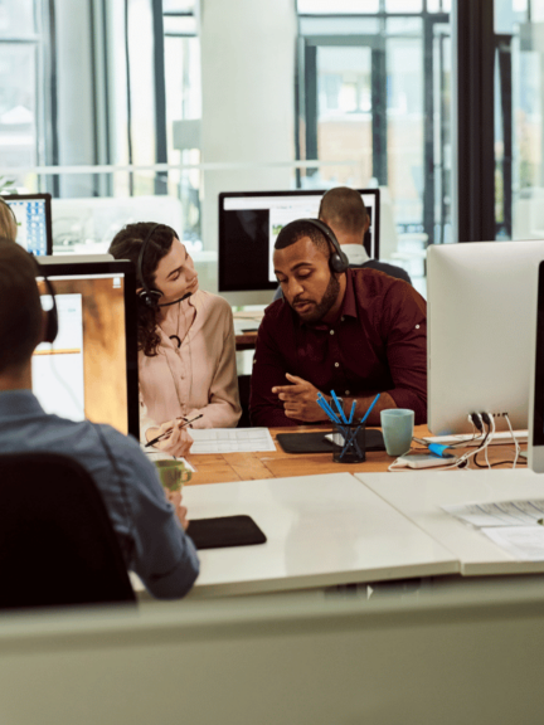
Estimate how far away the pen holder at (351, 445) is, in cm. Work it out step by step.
Endpoints: (349, 423), (349, 463)
Physical size ≈ 7.9 cm
Apparent size = 463 − 423 = 40 px
Focal length ≈ 1150 px
Depth = focal length × physical size / apparent size = 1150 × 7.9 / 40 = 227.1 cm
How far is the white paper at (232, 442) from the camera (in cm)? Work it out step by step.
Endpoints: (192, 442), (273, 439)
Physical size ≈ 17.4 cm
Apparent size = √((273 − 192)² + (442 − 439)²) = 81 px
Depth = focal length × physical size / apparent size = 1150 × 17.4 / 81 = 247.0 cm
